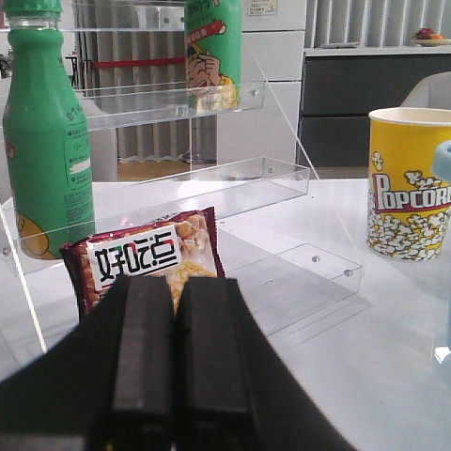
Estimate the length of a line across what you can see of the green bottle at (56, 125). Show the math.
Actual size ~ 6.3 cm
Edge pixels: (3, 133), (85, 122)
Apparent size = sqrt((85 - 3)**2 + (133 - 122)**2) = 83 px
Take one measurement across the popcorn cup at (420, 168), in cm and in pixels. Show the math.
Actual size ~ 19.7 cm
Edge pixels: (417, 260), (423, 108)
Apparent size = sqrt((423 - 417)**2 + (260 - 108)**2) = 152 px
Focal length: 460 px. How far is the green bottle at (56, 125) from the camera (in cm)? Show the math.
Distance = focal length * actual size / apparent size = 460 * 6.3 / 83 = 34.9 cm
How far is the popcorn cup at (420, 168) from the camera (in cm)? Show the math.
Distance = focal length * actual size / apparent size = 460 * 19.7 / 152 = 59.6 cm
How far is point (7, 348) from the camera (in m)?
0.440
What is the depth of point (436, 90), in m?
1.599
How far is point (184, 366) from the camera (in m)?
0.080
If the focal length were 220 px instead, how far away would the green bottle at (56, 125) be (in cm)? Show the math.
Distance = focal length * actual size / apparent size = 220 * 6.3 / 83 = 16.7 cm
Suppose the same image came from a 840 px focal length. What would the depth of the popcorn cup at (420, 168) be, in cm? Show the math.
Distance = focal length * actual size / apparent size = 840 * 19.7 / 152 = 108.9 cm
